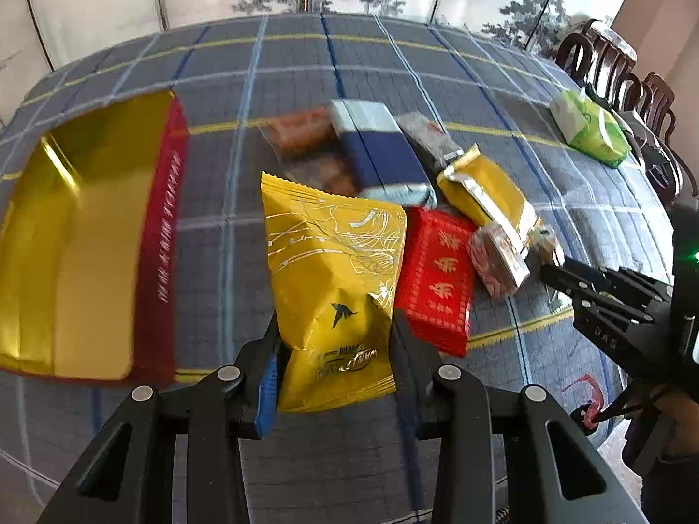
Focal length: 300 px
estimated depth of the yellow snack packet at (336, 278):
9.2 centimetres
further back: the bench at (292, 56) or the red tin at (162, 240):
the bench
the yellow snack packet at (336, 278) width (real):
4.5 centimetres
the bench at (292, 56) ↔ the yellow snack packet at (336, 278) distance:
35.1 centimetres
